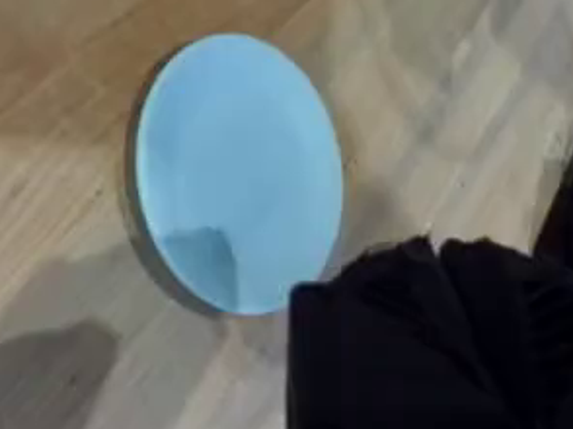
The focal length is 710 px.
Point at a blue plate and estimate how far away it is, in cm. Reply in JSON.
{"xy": [238, 170], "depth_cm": 29.0}
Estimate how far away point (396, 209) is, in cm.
37.9
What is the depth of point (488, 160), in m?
0.456
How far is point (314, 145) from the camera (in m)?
0.323
